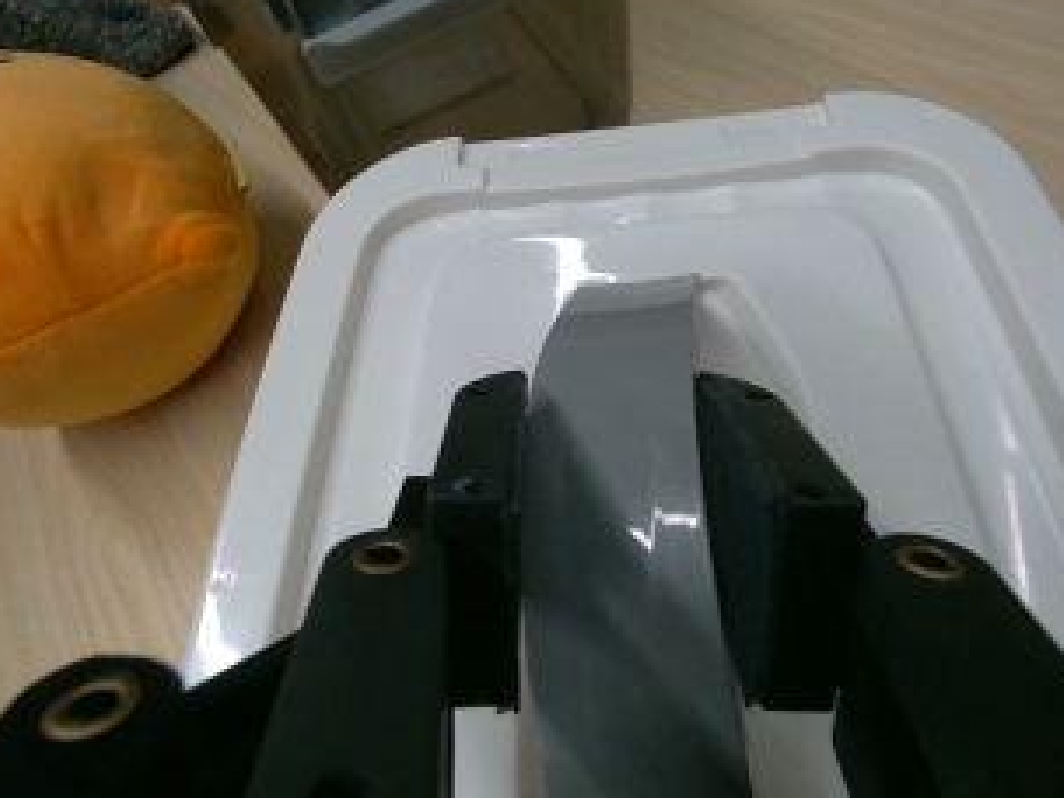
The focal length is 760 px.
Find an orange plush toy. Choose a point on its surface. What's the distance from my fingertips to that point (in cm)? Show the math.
Where the fingertips would meet: at (595, 422), depth ≈ 11.2 cm
Orange plush toy: at (43, 243), depth ≈ 21.8 cm
Forward = object depth - fingertip depth = 21.8 - 11.2 = 10.6 cm
Right of the fingertips ≈ -15.1 cm
Down from the fingertips ≈ -4.5 cm
Total distance = √(forward² + right² + down²) = √(10.6² + (-15.1)² + (-4.5)²) = 19.0 cm
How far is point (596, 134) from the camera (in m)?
0.192
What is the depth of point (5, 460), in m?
0.295
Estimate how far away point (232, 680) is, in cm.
6.3
